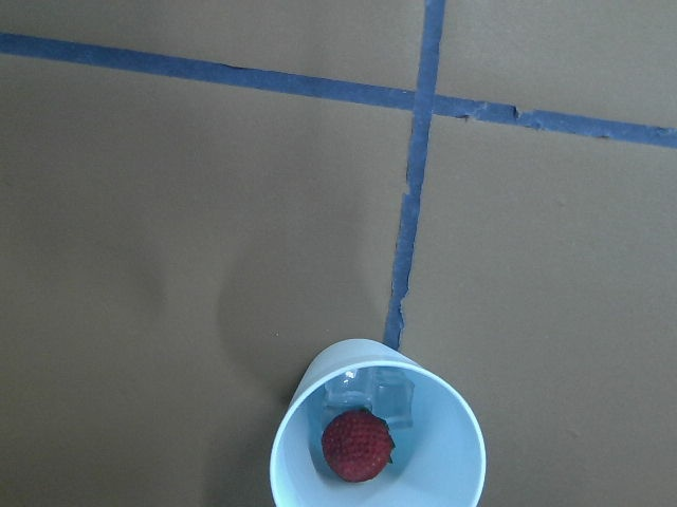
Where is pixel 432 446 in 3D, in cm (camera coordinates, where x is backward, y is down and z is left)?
(-21.8, 8.4, -4.1)

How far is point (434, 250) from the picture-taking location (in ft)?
0.833

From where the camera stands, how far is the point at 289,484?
0.185m

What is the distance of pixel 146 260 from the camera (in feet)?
0.801

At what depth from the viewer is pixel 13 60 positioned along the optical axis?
23.4cm

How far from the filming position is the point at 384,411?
24.9 cm

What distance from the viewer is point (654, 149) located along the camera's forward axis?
0.259 meters

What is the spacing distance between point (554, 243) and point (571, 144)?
5.2 cm

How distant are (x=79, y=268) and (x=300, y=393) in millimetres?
137

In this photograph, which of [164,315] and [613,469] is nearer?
[164,315]

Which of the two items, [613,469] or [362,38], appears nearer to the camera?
[362,38]

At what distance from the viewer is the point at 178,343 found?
0.248 meters

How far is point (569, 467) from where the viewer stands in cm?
26.7

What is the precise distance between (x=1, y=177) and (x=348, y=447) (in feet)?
0.688

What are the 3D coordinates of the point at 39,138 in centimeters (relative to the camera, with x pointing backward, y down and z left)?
(-23.7, -5.7, 14.5)

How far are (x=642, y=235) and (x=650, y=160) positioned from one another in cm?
4.0

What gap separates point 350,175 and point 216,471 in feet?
0.547

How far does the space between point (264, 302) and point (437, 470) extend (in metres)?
0.112

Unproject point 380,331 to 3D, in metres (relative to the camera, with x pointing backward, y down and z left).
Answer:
(-0.255, 0.039, -0.021)

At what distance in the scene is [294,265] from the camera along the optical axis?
249 mm
